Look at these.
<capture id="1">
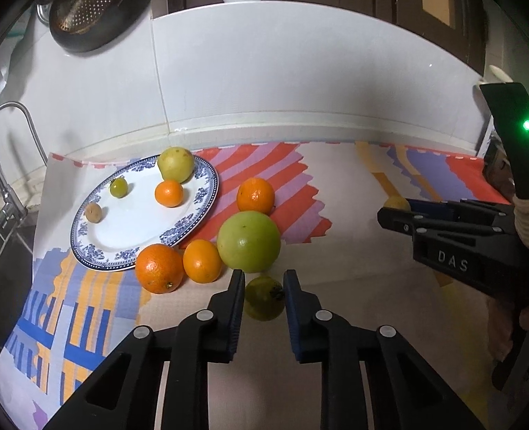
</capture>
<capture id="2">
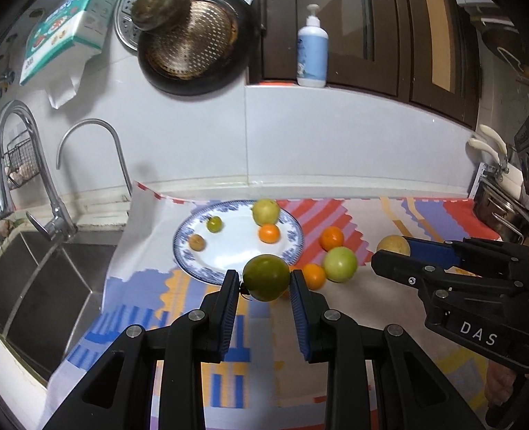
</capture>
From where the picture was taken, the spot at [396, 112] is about 35.7 centimeters away.
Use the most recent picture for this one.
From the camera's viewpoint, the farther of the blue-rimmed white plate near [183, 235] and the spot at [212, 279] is the blue-rimmed white plate near [183, 235].
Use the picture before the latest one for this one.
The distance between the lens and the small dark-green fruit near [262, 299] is 12.3 centimeters.
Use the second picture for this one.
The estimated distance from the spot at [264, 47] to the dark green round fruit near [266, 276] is 44.8 centimeters.
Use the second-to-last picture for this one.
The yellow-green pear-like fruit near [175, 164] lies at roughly 23.9 centimeters from the camera.
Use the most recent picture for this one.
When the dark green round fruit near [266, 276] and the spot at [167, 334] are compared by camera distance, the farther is the dark green round fruit near [266, 276].
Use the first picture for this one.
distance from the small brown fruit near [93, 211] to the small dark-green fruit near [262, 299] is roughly 24.2 centimeters
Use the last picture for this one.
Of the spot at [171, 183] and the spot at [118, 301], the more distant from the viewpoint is the spot at [171, 183].
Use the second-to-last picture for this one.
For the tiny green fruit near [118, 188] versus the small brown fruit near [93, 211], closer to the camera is the small brown fruit.
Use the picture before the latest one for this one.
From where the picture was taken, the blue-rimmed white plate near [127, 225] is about 21.5 centimeters away.
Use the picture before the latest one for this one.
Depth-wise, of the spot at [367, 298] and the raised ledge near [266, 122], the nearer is the spot at [367, 298].
